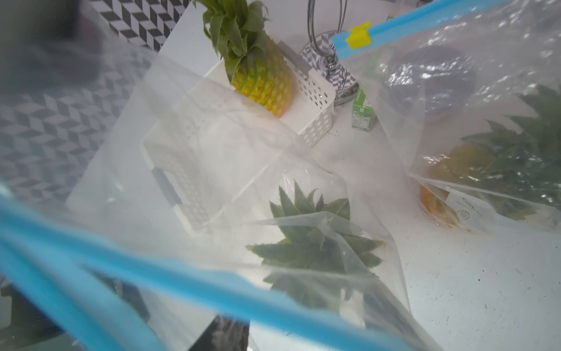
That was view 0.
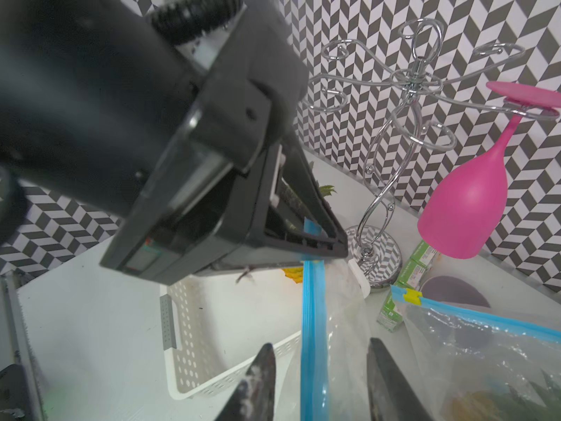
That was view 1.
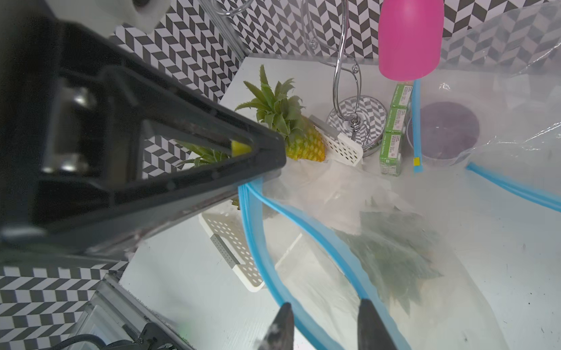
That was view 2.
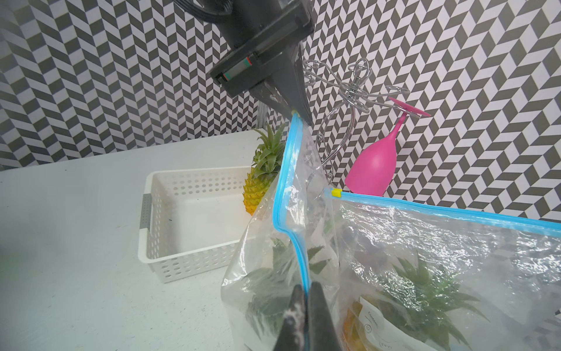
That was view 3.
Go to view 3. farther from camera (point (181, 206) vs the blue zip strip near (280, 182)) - Point (181, 206).
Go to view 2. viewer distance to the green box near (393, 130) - 0.39 metres.
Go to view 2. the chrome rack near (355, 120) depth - 0.47 metres.
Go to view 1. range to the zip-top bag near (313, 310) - 0.11 metres.
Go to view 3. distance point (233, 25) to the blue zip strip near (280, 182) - 0.12 metres.
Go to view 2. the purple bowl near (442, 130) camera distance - 0.36 metres.
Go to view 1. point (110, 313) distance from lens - 0.46 metres.
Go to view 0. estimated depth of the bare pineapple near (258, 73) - 0.30 metres.
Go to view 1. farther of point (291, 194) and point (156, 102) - Point (291, 194).
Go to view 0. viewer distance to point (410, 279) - 0.27 metres.
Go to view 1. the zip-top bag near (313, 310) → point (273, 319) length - 0.33 metres.
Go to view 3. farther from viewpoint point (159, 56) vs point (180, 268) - Point (159, 56).
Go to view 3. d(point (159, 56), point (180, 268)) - 0.53 metres.
